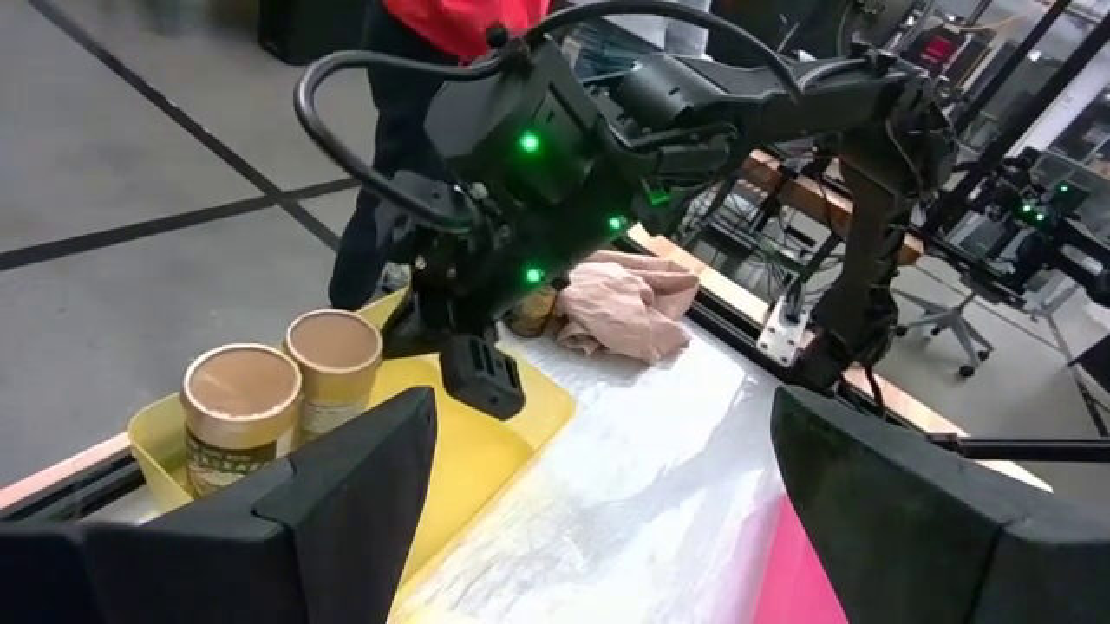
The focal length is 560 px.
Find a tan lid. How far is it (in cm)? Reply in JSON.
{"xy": [333, 340], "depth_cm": 36.4}
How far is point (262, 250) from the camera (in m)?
1.816
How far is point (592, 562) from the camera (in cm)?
43.5
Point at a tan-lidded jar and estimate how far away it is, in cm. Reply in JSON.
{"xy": [240, 389], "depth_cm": 31.2}
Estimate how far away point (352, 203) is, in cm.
220.1
